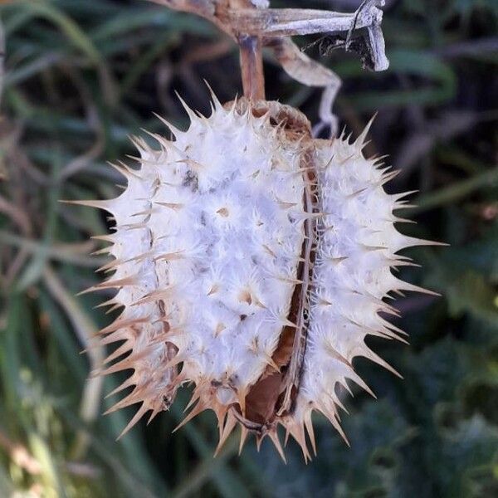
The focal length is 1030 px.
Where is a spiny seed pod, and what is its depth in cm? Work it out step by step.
Location: (250, 269)
Opposite edges: (220, 446), (282, 107)
Span in the image = √((282 - 220)² + (446 - 107)²) = 345 px
Physical span ≈ 4.7 cm
Depth = focal length · physical span / span in the image = 1030 · 4.7 / 345 = 14.0 cm
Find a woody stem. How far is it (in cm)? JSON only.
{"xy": [251, 66], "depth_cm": 14.3}
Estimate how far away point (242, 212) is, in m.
0.135
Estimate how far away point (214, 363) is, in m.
0.139
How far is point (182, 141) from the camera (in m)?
0.140
